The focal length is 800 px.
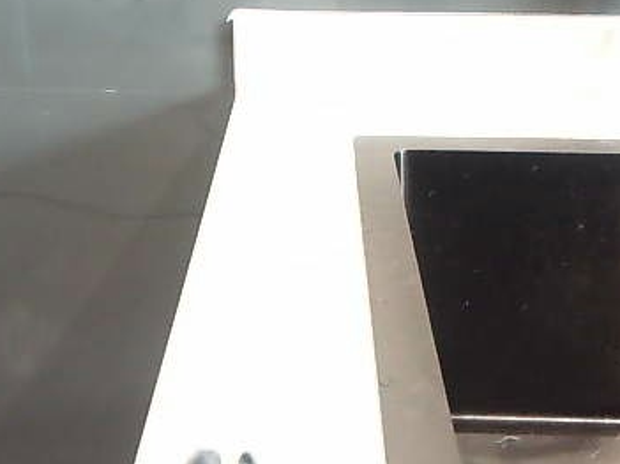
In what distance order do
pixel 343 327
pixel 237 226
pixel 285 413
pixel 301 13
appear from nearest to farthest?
1. pixel 285 413
2. pixel 343 327
3. pixel 237 226
4. pixel 301 13

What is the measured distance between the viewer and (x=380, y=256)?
0.39 m

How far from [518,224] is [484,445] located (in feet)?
0.49

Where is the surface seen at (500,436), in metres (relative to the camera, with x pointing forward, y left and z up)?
(0.561, -0.129, -0.138)

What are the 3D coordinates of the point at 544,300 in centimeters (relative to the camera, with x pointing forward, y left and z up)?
(54.8, -15.8, -4.6)

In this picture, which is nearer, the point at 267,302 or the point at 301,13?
the point at 267,302

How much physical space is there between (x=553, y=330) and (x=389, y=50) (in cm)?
24.2

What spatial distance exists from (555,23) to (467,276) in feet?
0.70

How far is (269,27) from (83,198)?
0.23 meters

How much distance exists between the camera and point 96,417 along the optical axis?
80.9cm

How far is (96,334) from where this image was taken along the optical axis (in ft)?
2.50

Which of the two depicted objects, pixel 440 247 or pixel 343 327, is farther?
pixel 440 247

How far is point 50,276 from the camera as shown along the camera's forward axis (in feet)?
2.41

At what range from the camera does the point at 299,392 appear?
11.98 inches

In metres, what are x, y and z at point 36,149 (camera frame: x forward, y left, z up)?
(0.677, 0.233, 0.071)

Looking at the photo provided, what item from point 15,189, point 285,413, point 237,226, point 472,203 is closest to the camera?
point 285,413

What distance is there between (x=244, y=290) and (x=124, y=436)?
0.51 meters

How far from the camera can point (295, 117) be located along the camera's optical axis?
22.69 inches

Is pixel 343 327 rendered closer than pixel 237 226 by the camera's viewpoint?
Yes

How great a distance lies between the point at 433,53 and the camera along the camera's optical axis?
0.62 m

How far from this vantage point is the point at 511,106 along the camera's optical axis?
1.967 feet

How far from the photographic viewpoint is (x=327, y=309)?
1.158 feet

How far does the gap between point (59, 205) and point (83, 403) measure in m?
0.21
